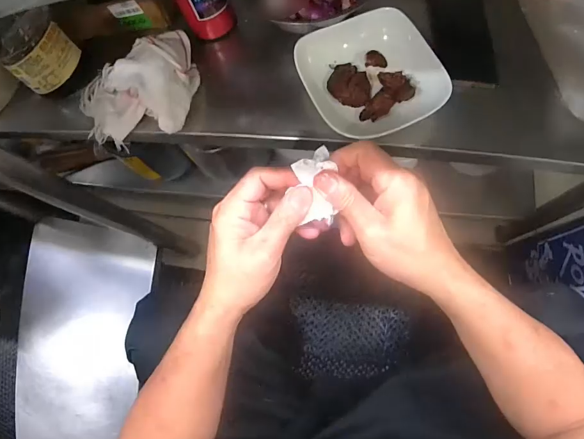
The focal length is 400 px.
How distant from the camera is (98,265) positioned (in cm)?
84.4

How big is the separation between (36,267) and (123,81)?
597 millimetres

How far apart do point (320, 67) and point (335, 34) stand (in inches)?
1.72

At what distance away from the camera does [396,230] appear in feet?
0.937

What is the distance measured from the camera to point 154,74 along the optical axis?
1.316ft

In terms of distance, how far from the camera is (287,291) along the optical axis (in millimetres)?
887

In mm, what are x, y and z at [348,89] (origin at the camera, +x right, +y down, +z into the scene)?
(62, -142, 414)

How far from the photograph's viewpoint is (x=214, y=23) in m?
0.455

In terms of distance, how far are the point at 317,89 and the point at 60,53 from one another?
0.350m

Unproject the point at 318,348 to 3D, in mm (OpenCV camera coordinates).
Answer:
(59, 295, 863)

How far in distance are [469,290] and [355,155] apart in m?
0.141

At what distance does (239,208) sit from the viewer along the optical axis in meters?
0.313

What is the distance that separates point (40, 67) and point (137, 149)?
0.284m

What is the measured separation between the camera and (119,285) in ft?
2.716

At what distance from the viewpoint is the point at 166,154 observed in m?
0.712

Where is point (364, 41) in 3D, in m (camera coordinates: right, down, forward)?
(0.085, -0.206, 0.420)

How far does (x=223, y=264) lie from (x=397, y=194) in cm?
14.3

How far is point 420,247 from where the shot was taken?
28.6cm
